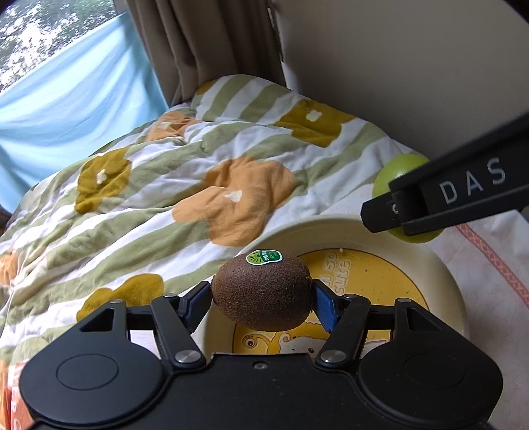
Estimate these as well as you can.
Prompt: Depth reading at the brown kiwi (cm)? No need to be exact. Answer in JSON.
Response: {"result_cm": 12}

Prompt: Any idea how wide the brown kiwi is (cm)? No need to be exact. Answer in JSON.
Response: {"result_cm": 5}

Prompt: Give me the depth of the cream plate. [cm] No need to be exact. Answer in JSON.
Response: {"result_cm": 15}

